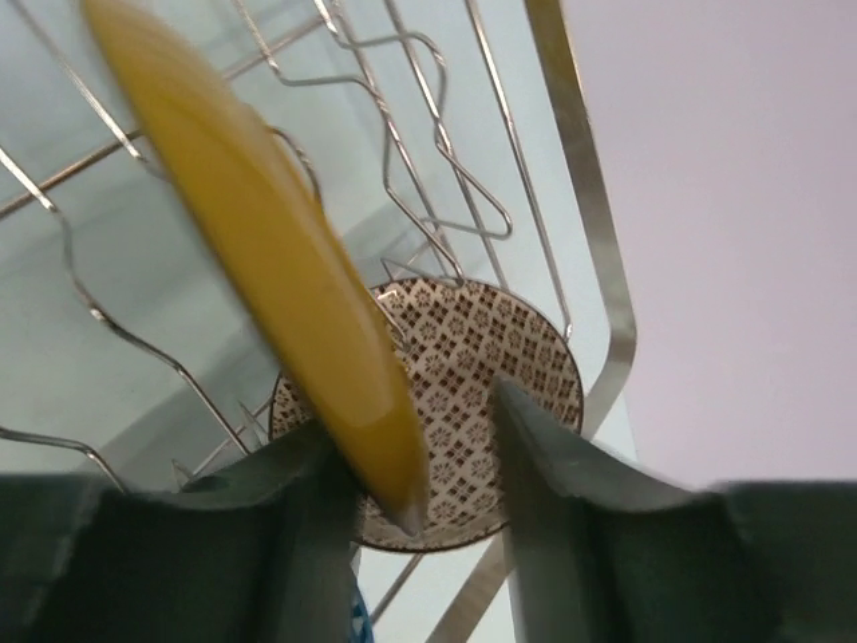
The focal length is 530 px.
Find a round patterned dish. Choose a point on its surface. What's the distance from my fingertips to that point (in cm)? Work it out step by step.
Where the fingertips would meet: at (430, 383), depth ≈ 14.9 cm
Round patterned dish: at (469, 363), depth ≈ 22.9 cm
Ahead = object depth − fingertip depth = 22.9 − 14.9 = 8.0 cm
Right of the fingertips ≈ 1.6 cm
Down from the fingertips ≈ 0.0 cm
Straight-line distance = √(ahead² + right² + down²) = √(8.0² + 1.6² + 0.0²) = 8.2 cm
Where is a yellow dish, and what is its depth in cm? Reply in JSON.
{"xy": [256, 256], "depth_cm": 7.4}
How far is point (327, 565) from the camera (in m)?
0.103
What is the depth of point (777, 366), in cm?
37.1
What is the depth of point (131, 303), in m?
0.184
